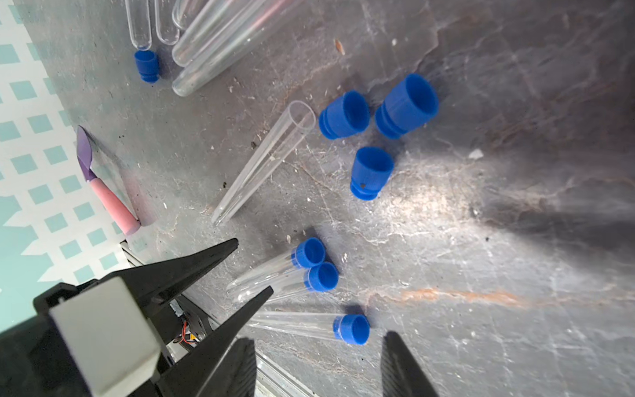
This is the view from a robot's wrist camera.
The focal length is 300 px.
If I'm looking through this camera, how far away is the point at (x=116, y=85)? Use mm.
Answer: 310
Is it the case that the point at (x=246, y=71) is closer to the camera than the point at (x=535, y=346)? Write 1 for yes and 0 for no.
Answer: 0
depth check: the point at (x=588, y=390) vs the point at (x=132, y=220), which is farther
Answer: point at (x=132, y=220)
